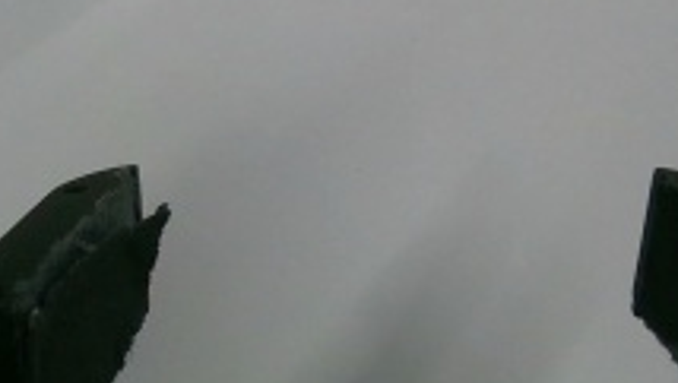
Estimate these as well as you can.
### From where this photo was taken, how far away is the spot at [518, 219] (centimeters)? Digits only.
19.5

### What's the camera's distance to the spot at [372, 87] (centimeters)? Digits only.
21.4

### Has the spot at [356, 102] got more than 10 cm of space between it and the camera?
Yes.

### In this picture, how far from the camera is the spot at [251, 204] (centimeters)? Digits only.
19.1

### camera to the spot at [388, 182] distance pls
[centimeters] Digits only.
19.8

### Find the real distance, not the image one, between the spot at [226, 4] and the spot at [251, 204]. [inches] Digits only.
3.0

